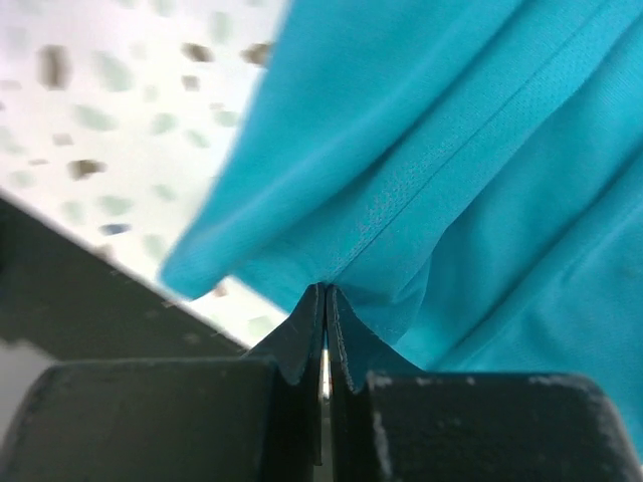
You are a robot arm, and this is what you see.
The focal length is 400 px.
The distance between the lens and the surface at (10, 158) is 21.4 cm.
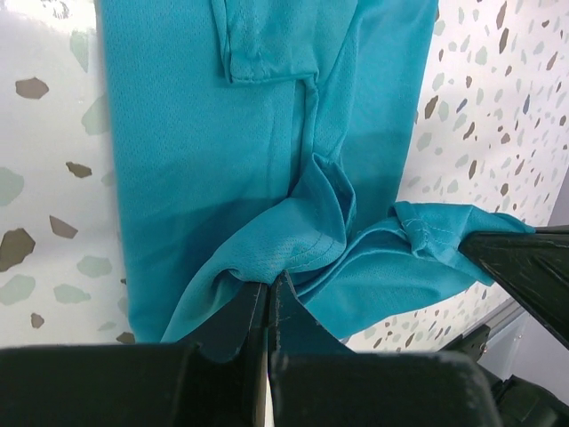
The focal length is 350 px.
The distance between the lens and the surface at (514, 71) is 33.5 cm.
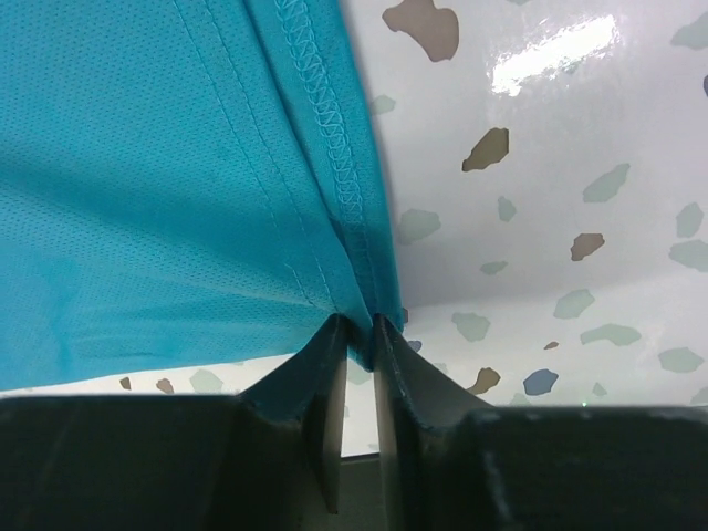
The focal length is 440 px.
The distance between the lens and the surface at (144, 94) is 12.0 cm.
